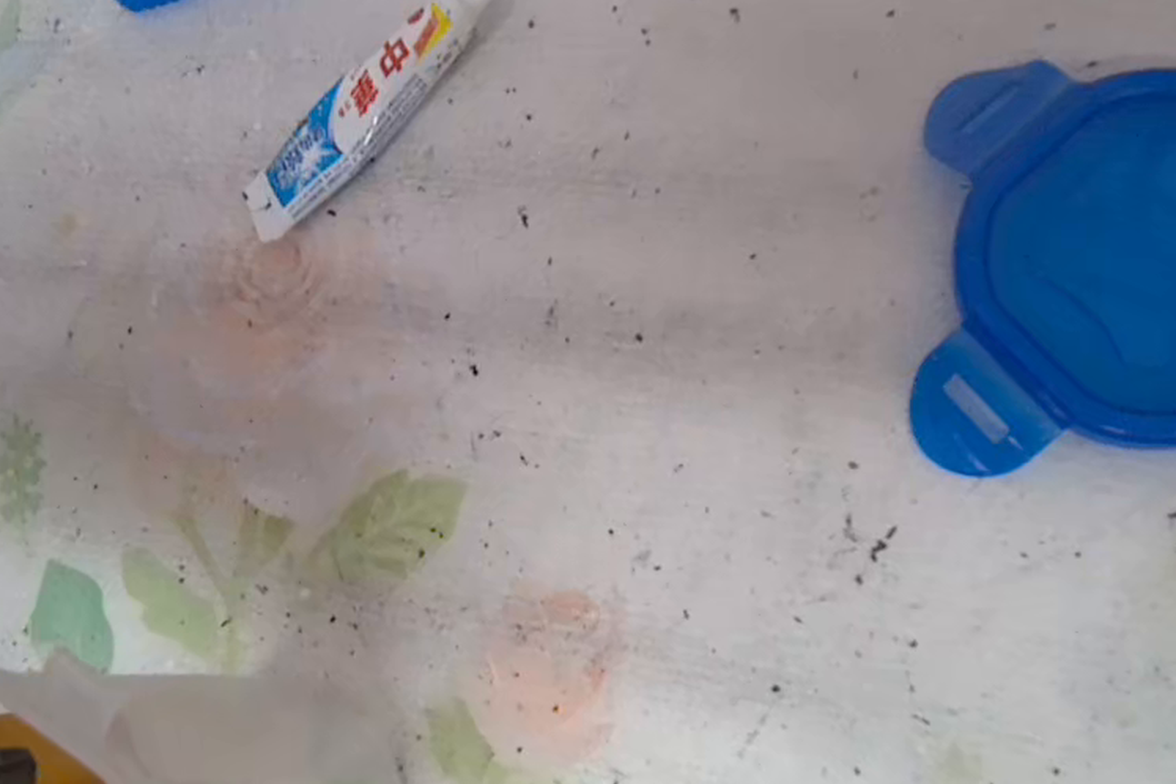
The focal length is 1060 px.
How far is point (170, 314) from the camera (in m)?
0.360
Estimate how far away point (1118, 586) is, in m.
0.250
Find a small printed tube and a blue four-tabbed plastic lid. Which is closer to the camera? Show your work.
Small printed tube: pixel (375, 101), depth: about 33.0 cm
Blue four-tabbed plastic lid: pixel (1162, 225), depth: about 25.3 cm
Depths: 25.3 < 33.0
Closer: blue four-tabbed plastic lid
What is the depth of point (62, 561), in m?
0.357
